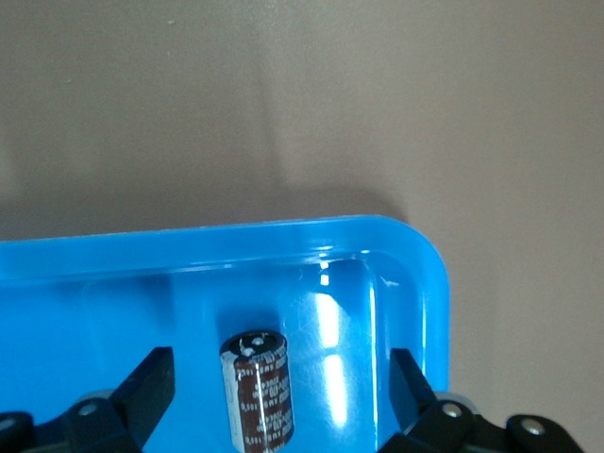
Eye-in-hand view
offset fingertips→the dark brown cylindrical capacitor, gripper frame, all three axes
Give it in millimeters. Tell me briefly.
About 10 millimetres left, 6 millimetres down and 13 millimetres back.
